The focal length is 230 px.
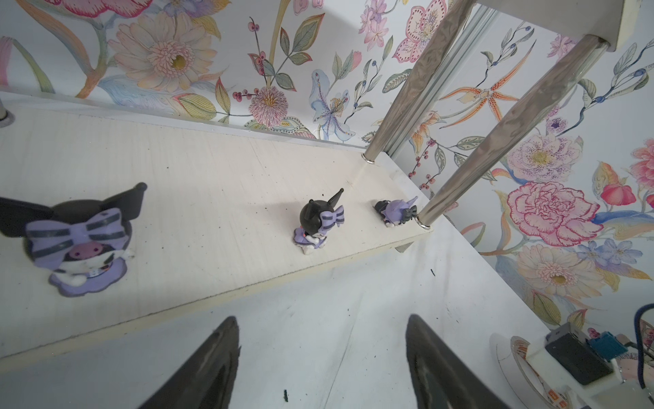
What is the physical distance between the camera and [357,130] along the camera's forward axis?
0.707 m

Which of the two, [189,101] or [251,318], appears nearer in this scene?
[251,318]

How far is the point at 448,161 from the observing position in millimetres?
687

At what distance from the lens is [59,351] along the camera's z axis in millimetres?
119

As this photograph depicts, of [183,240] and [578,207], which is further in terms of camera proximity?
[578,207]

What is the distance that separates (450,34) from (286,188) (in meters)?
0.324

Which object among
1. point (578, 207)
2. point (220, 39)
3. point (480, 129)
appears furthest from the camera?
point (480, 129)

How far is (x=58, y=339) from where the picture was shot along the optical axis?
0.115 metres

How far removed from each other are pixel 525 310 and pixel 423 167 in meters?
0.423

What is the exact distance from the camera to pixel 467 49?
2.071ft

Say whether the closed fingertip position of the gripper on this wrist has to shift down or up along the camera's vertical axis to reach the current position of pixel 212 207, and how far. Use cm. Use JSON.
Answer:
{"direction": "up", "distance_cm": 4.3}

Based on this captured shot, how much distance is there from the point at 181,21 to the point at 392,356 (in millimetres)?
524

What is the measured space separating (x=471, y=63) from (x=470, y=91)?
7.0 cm

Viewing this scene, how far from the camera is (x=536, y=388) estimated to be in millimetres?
301

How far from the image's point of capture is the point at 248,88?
18.23 inches

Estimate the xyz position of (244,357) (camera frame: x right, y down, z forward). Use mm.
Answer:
(-70, 131, 202)

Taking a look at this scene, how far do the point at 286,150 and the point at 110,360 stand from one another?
0.268 meters

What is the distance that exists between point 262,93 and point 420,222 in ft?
1.289

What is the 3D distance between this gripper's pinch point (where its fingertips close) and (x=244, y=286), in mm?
104

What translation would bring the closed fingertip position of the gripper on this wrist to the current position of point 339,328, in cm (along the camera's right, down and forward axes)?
(1.9, 8.8, 16.8)

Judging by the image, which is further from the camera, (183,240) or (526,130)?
(526,130)

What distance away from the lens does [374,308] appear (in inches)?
11.97

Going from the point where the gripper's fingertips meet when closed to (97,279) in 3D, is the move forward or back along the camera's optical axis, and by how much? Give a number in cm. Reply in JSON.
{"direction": "forward", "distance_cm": 3.4}

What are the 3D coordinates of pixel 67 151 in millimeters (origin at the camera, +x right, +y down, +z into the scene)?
(-207, -36, 185)

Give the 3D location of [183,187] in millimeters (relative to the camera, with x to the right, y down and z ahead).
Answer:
(-130, -10, 213)

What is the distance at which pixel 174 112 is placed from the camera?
16.50 inches

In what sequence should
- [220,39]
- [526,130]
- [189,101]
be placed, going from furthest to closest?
[189,101] → [220,39] → [526,130]
